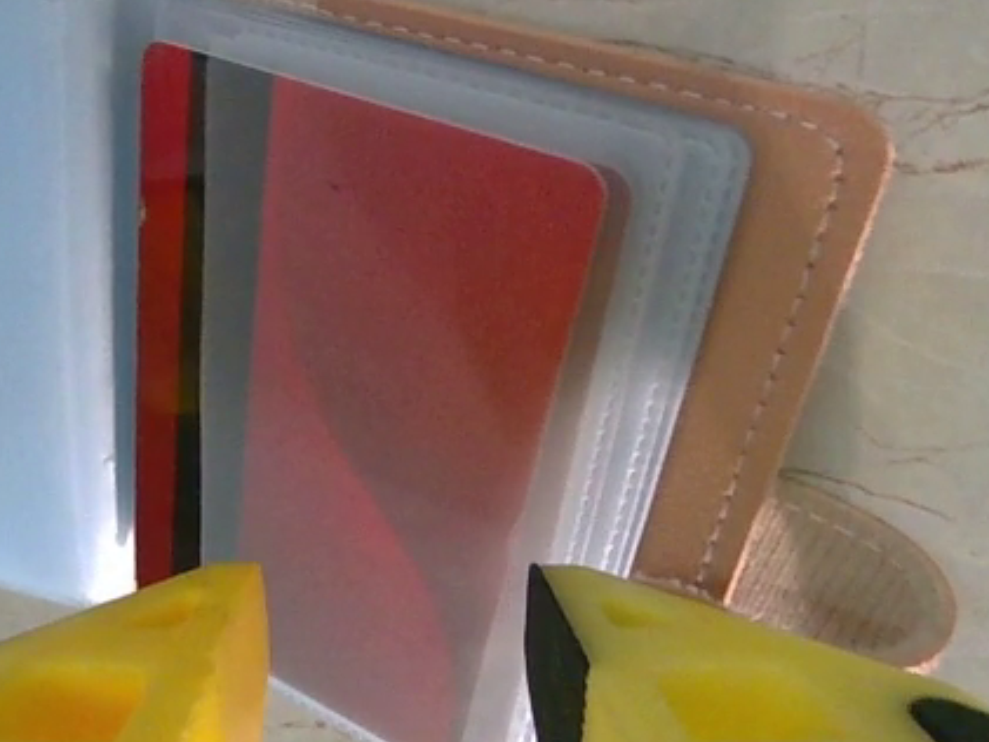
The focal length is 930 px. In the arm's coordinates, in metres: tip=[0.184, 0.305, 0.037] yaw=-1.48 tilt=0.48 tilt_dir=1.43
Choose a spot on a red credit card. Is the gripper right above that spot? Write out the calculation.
Red credit card: at (395, 402)
Going straight down, the gripper lands at: (464, 518)
Offset right in the picture ≈ -0.008 m
Offset up in the picture ≈ 0.015 m
Picture right, in the arm's axes = (cos(yaw), sin(yaw)) = (cos(-1.48), sin(-1.48)) = (0.091, -0.996)
Picture up, in the arm's axes = (-sin(yaw), cos(yaw)) = (0.996, 0.091)
Move = offset right * picture right + offset up * picture up = -0.008 * (0.091, -0.996) + 0.015 * (0.996, 0.091) = (0.014, 0.009) m
Target = tip + move = (0.184, 0.305) + (0.014, 0.009) = (0.198, 0.314) m
Length of the move = sqrt(0.014^2 + 0.009^2) = 0.017 m
Lined up (within 0.02 m)? 0.017 < 0.02, so yes
